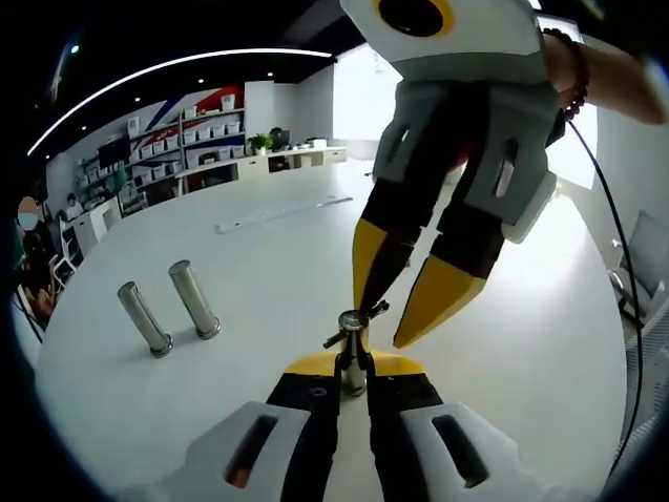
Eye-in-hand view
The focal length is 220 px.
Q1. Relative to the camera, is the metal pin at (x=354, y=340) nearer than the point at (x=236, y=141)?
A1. yes

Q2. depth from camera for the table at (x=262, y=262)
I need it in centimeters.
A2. 26.7

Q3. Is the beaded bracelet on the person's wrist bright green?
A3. No, it's dark red.

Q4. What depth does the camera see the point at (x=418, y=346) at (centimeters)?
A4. 14.8

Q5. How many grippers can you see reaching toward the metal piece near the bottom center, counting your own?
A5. Two

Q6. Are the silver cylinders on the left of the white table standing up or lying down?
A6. Standing upright

